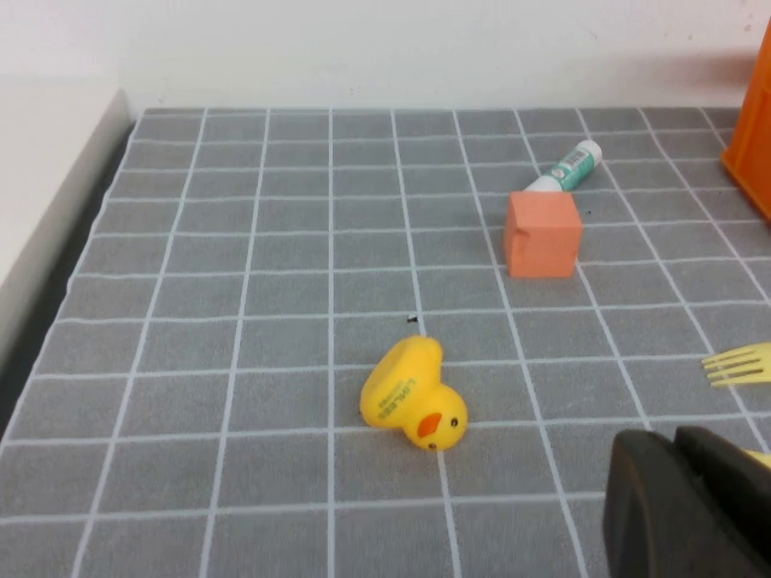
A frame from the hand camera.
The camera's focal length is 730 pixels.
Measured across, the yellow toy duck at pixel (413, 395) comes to 0.048 m.
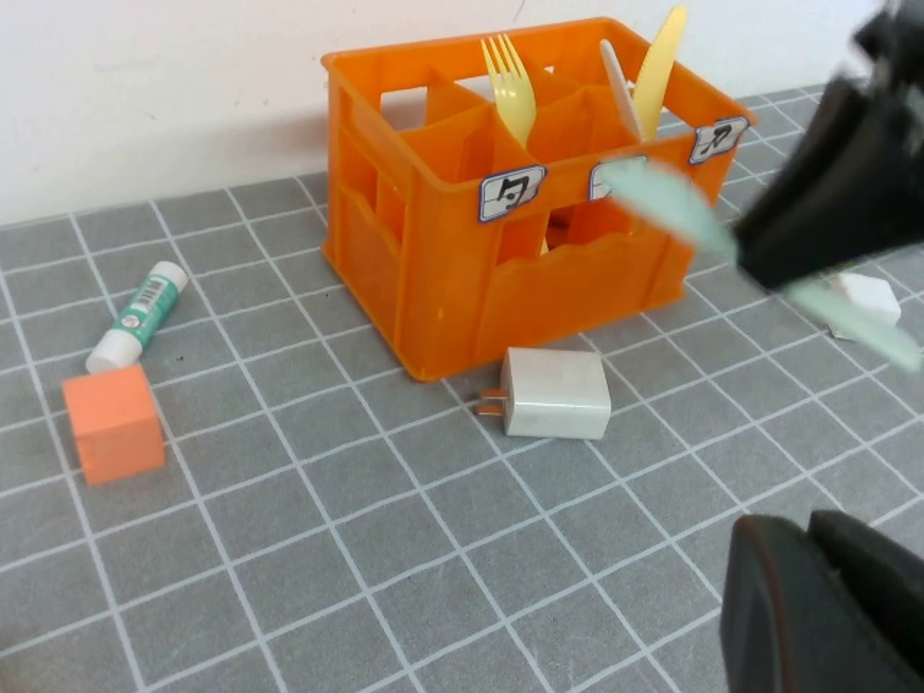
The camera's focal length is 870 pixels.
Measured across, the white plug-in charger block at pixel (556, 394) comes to 0.070 m.
